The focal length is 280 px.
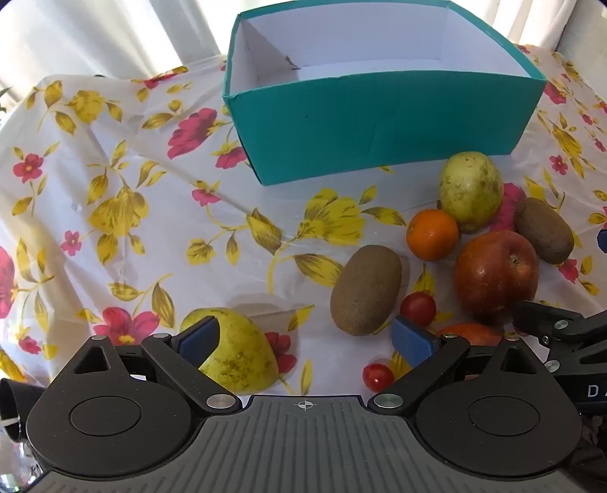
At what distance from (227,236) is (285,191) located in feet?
0.221

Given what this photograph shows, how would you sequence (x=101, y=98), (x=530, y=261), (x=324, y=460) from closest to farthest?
1. (x=324, y=460)
2. (x=530, y=261)
3. (x=101, y=98)

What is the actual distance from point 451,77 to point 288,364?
24.6 centimetres

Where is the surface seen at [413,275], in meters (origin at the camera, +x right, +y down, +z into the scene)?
(0.087, 0.020, 0.213)

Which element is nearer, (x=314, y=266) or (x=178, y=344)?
(x=178, y=344)

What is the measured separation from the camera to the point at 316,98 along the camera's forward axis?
175 millimetres

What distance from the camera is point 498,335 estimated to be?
0.144 m

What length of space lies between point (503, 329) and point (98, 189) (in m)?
0.427

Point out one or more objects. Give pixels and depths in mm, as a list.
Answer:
- kiwi (366, 289): 179 mm
- yellow-green pear (236, 351): 159 mm
- floral tablecloth (114, 209): 266 mm
- empty teal box (378, 124): 203 mm

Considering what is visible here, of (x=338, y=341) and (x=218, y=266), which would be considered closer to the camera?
(x=338, y=341)

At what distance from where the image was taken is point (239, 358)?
15.9cm

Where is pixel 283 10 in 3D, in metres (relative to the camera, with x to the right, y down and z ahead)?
(-0.025, -0.290, 0.252)

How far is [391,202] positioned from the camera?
24.0 centimetres

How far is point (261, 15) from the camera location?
0.254 metres

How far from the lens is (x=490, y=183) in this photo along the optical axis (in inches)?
6.94

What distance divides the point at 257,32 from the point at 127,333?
37.2 centimetres

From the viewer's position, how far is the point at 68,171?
0.777ft

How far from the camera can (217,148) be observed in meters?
0.295
